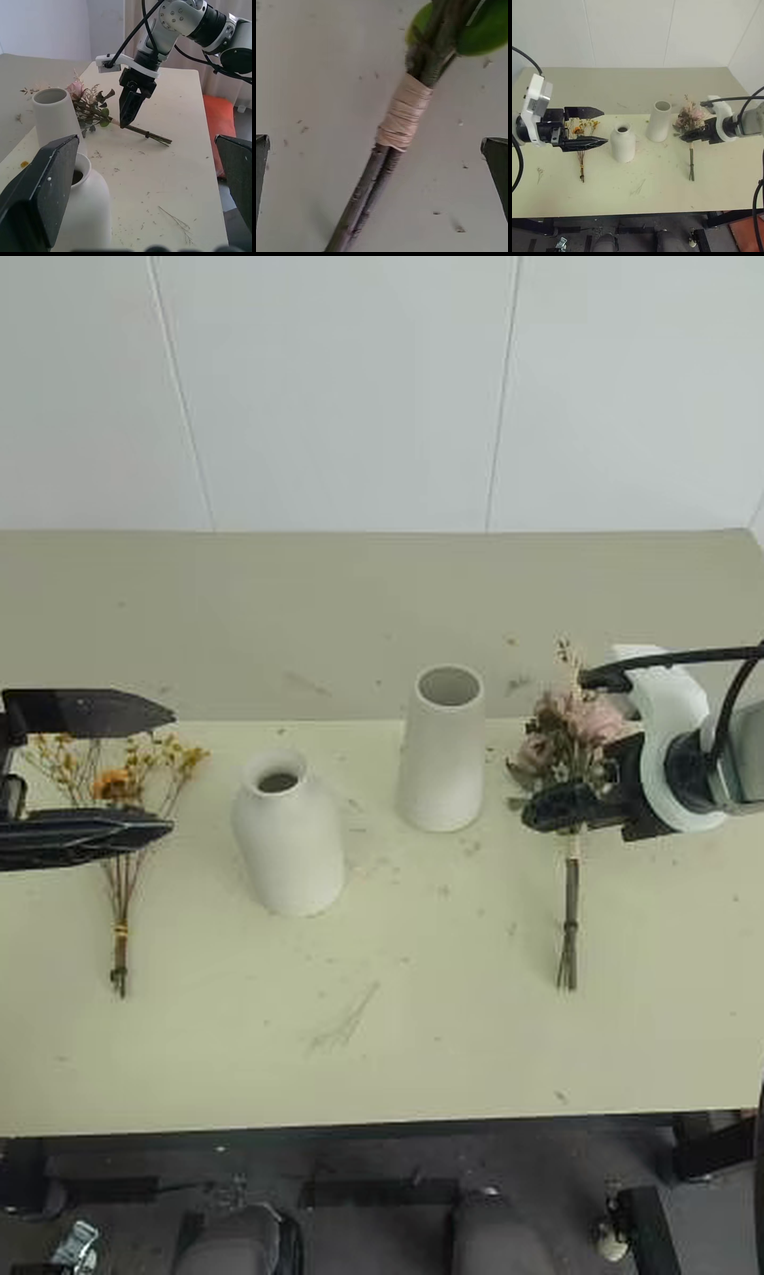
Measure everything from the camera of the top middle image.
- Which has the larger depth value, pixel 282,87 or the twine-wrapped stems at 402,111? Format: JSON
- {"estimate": "pixel 282,87"}
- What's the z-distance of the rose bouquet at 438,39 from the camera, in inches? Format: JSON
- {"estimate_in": 4.7}
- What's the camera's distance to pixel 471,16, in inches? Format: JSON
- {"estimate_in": 4.6}
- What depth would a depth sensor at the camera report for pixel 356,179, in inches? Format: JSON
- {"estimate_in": 6.1}
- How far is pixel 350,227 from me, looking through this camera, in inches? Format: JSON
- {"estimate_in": 5.8}
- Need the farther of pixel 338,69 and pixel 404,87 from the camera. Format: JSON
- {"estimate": "pixel 338,69"}
